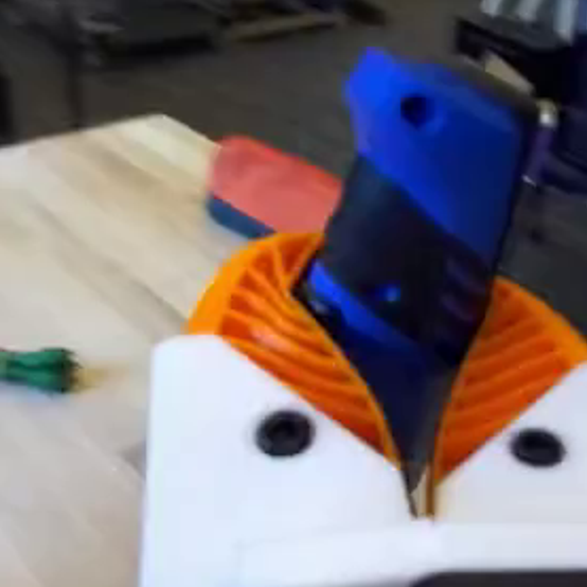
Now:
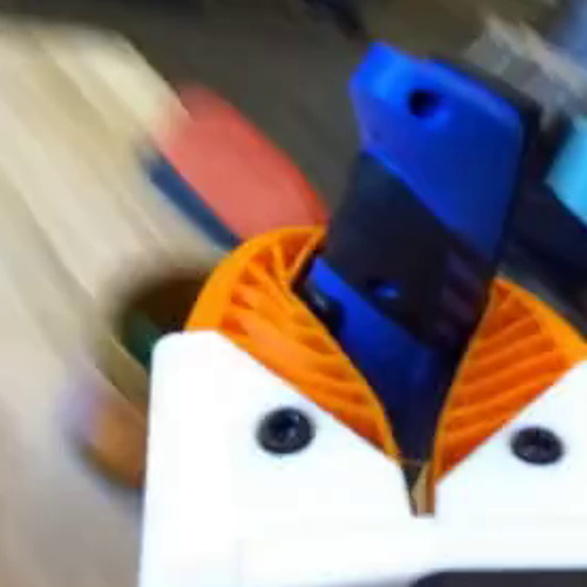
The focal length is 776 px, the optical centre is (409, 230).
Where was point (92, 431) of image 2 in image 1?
hidden
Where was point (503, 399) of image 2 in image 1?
moved
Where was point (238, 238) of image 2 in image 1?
hidden
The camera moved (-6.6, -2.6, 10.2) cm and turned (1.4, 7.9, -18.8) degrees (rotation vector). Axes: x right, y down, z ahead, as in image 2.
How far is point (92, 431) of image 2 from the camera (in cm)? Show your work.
Match in image 1: hidden, so can't triangulate
Estimated depth: about 43.2 cm
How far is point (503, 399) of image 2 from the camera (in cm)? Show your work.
Match in image 1: it moved, so can't triangulate
Estimated depth: about 15.8 cm
